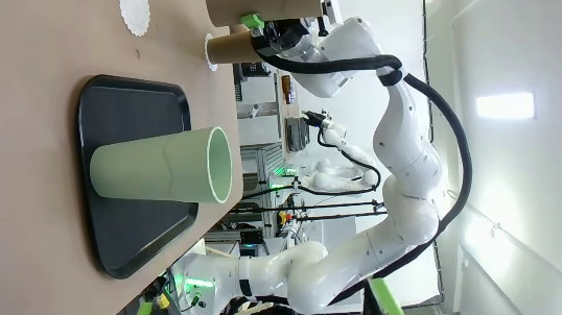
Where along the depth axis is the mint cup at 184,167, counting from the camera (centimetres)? Maybe 38.6 cm.
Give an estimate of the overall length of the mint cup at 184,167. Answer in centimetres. I'd put the mint cup at 184,167 at 17.6 cm.
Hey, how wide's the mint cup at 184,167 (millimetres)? Maybe 71 mm.
